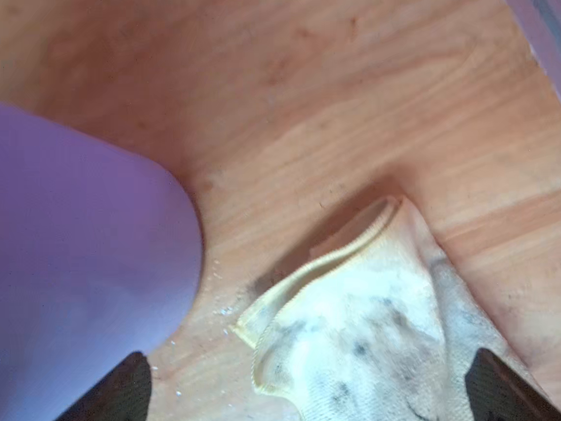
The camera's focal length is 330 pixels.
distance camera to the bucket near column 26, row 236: 119 millimeters.
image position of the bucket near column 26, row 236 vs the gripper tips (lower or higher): Higher.
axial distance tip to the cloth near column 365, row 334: 91 millimeters.
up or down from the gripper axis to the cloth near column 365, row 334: Down.
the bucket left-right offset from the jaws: 104 millimeters left.
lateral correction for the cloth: Right.
